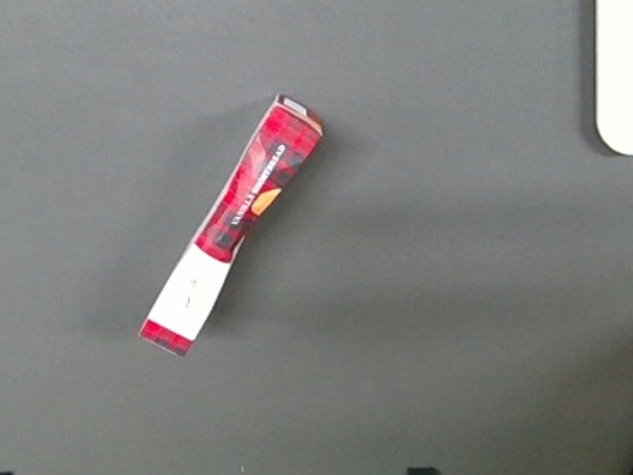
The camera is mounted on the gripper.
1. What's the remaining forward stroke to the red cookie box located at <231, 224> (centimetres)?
approximately 36 cm
